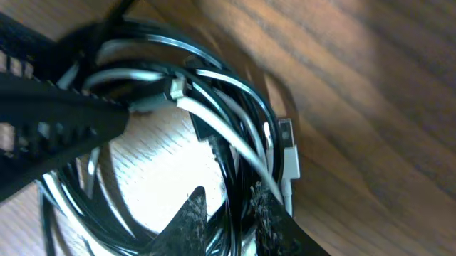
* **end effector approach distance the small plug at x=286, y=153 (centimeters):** 1.9
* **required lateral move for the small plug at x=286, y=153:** right
